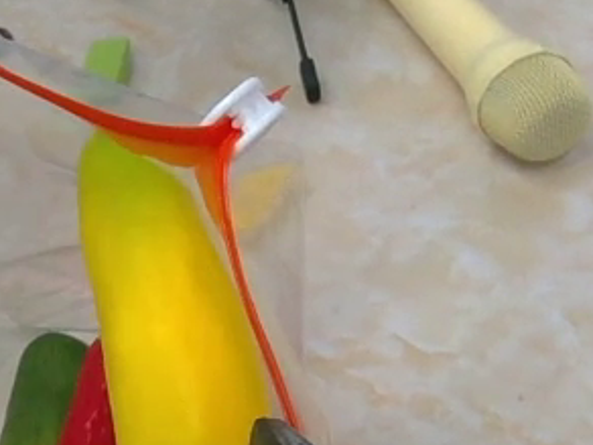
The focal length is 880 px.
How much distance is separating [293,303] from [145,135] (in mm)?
259

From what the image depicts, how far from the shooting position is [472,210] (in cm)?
44.2

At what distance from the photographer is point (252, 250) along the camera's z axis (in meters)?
0.436

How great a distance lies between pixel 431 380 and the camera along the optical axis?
0.376 metres

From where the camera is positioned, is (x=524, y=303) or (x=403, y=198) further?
(x=403, y=198)

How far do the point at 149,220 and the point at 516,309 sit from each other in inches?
10.20

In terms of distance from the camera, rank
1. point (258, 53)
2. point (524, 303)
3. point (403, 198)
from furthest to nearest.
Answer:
point (258, 53)
point (403, 198)
point (524, 303)

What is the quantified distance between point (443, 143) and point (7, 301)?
23.7 centimetres

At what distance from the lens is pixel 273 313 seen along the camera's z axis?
1.333 ft

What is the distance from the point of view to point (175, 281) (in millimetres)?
169

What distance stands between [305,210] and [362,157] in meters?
0.046

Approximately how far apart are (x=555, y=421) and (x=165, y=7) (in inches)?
14.88

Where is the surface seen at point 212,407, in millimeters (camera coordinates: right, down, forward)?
(-16, 35, 163)

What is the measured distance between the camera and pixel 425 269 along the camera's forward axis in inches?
16.49

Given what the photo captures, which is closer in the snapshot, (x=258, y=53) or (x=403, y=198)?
(x=403, y=198)

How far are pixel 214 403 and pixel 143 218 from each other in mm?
39

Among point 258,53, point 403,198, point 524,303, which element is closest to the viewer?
point 524,303

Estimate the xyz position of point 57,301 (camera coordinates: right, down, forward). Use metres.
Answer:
(-0.119, 0.039, 0.424)

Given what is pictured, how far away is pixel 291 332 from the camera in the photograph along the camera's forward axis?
0.398 metres

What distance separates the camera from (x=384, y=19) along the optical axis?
1.839 feet

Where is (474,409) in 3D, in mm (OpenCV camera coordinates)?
(69, 75, 365)

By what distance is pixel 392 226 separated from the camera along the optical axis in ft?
1.444
